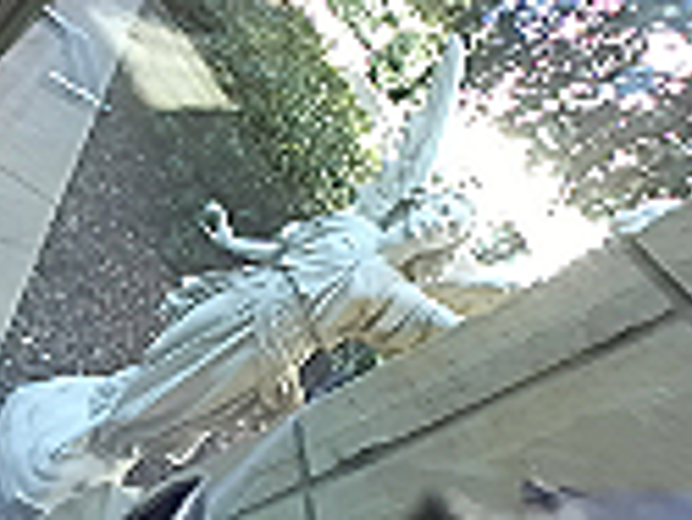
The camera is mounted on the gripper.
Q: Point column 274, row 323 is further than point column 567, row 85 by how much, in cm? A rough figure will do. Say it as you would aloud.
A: fifty-six centimetres
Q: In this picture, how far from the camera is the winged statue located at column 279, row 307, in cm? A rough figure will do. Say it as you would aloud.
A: one hundred centimetres
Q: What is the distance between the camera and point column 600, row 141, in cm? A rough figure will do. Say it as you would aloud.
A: forty-three centimetres
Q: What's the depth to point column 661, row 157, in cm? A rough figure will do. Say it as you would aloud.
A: forty-two centimetres
